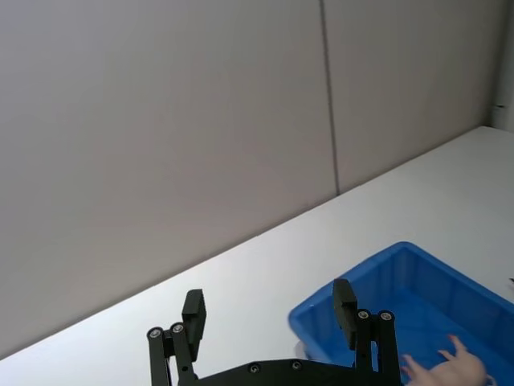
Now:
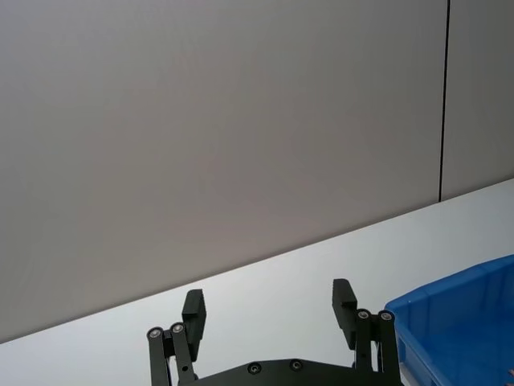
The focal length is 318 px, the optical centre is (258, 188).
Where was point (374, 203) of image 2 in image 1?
[277, 203]
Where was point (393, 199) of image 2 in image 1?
[294, 196]
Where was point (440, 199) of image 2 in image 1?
[338, 192]
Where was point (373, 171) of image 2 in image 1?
[271, 171]
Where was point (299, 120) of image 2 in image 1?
[185, 124]
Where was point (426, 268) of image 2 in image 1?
[329, 263]
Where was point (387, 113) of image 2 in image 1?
[278, 112]
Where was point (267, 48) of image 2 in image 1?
[136, 45]
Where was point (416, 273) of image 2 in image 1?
[320, 270]
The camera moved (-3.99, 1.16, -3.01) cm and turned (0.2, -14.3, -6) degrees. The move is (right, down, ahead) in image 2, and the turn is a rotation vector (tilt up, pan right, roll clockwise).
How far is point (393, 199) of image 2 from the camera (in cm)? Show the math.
Same point in image 1: (294, 196)
Lens distortion: small
With the camera's turn undone = (294, 196) rotated by (-0.2, 14.3, 6) degrees = (377, 206)
Disparity in x = 377 - 393 = -16 px
Pixels from centre = 377 - 258 = 119 px
Depth = (focal length · move right - pixels from centre · move ahead) / disparity = (318 · (-3.99) - 119 · (-3.01)) / (-16) = (-1268.82 - (-358.19)) / (-16) = -910.63 / (-16) = 56.9 cm
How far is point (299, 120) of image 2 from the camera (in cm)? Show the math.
Same point in image 1: (185, 124)
Lens distortion: small
With the camera's turn undone = (185, 124) rotated by (-0.2, 14.3, 6) degrees = (272, 124)
Disparity in x = 272 - 299 = -27 px
Pixels from centre = 272 - 258 = 14 px
Depth = (focal length · move right - pixels from centre · move ahead) / disparity = (318 · (-3.99) - 14 · (-3.01)) / (-27) = (-1268.82 - (-42.14)) / (-27) = -1226.68 / (-27) = 45.4 cm
